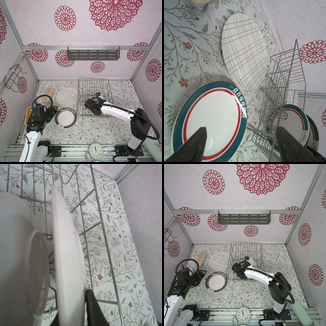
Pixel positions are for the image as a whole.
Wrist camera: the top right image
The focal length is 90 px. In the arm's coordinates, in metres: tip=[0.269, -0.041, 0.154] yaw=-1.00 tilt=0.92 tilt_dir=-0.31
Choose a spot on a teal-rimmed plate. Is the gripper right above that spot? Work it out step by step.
Teal-rimmed plate: at (210, 120)
Where the gripper would land: (240, 132)
Gap right in the image ≈ 0.044 m (measured in the arm's xy plane; from this camera angle, the point appears left of the landing spot)
Gap up in the image ≈ -0.034 m (measured in the arm's xy plane; from this camera angle, the point appears above the landing spot)
Image right, in the arm's axes = (cos(yaw), sin(yaw)) = (cos(-1.00), sin(-1.00)) = (0.540, -0.841)
Image up, in the arm's axes = (-sin(yaw), cos(yaw)) = (0.841, 0.540)
Move = gap right · image right + gap up · image up = 0.044 · (0.540, -0.841) + (-0.034) · (0.841, 0.540) = (-0.005, -0.055) m
Target = tip + move = (0.269, -0.041) + (-0.005, -0.055) = (0.264, -0.096) m
Length of the move = √((-0.005)² + (-0.055)²) = 0.055 m
Lined up (within 0.02 m)? 0.055 ≥ 0.02, so no
